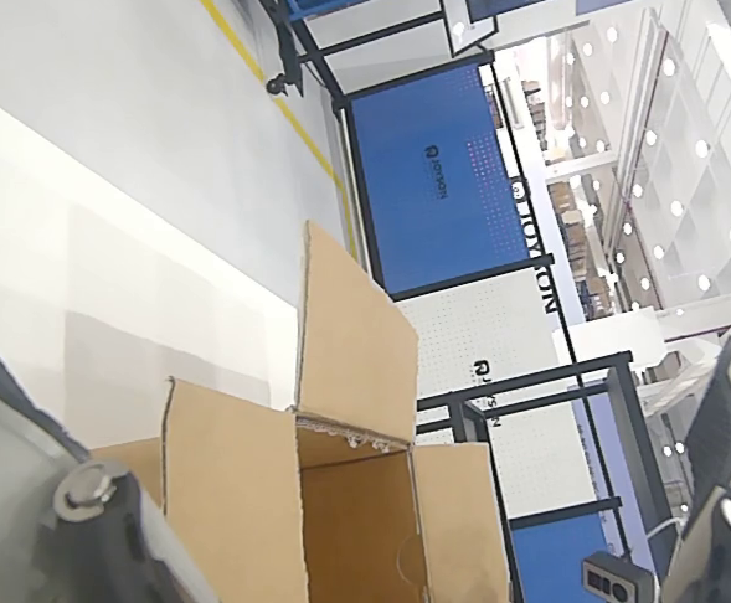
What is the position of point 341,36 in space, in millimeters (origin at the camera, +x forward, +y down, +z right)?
(3531, -1547, -136)

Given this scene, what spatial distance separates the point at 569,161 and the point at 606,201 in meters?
0.57

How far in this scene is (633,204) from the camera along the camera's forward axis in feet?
18.62

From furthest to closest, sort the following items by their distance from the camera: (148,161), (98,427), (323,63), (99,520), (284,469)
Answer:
1. (323,63)
2. (148,161)
3. (98,427)
4. (284,469)
5. (99,520)

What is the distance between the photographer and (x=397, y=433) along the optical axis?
0.53m

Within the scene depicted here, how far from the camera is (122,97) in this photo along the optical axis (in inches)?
68.16

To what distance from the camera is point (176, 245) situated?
0.57 metres

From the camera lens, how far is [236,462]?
26.3cm

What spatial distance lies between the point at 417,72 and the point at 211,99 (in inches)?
81.65

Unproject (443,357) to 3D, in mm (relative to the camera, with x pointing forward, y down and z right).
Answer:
(3400, 325, 450)

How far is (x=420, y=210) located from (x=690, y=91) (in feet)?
10.72

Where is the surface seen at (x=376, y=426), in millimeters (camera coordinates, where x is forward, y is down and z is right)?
(473, 99, 9)

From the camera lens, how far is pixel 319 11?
10.566 feet

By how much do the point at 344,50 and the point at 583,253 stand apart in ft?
10.21

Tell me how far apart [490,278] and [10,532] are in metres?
3.47

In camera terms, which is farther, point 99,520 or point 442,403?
point 442,403

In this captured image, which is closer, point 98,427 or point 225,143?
point 98,427

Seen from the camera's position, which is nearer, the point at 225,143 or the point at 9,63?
the point at 9,63

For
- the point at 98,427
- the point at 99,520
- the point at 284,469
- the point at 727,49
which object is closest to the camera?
the point at 99,520

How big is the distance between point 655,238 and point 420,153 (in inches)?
121.54

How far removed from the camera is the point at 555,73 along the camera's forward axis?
17.475 feet

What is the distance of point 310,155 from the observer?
3.33m

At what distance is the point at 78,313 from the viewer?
428 mm
